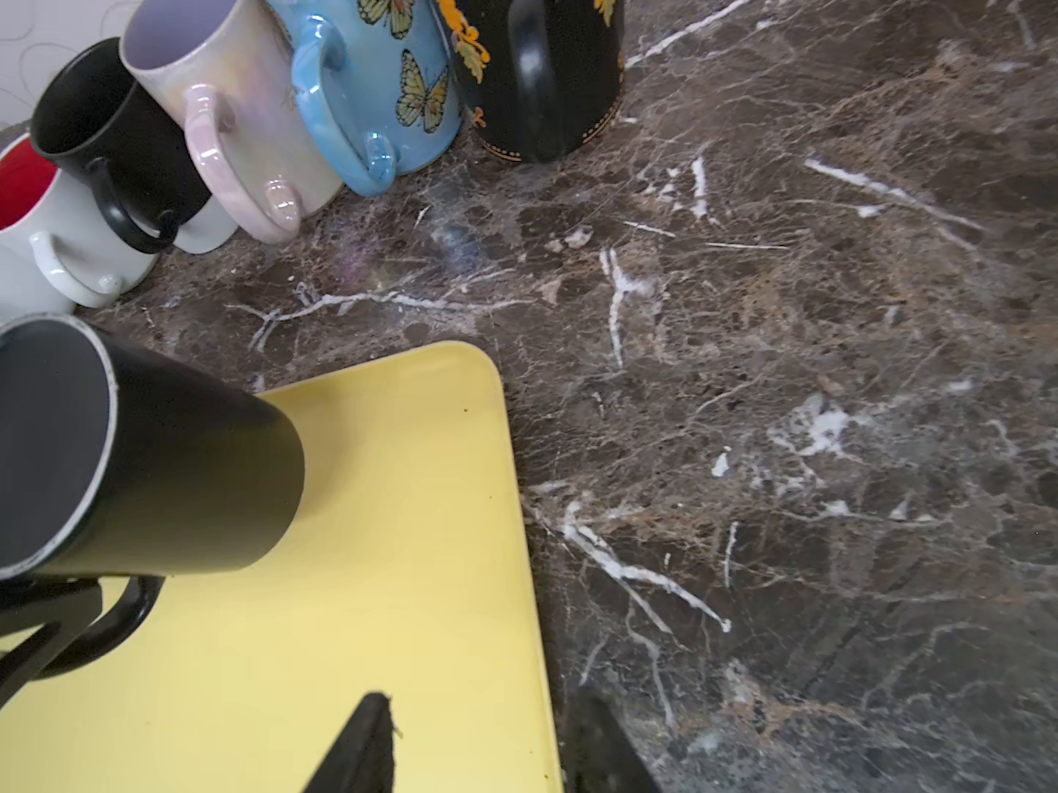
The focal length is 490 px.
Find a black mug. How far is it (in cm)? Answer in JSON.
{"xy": [536, 53], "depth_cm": 21.5}
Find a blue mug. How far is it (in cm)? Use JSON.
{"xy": [375, 96], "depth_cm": 28.6}
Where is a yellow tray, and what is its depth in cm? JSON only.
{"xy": [141, 767], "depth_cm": 26.9}
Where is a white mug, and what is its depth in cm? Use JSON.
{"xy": [102, 263], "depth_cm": 36.3}
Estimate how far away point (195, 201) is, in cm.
34.7
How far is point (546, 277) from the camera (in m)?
0.291
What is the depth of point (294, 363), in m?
0.326
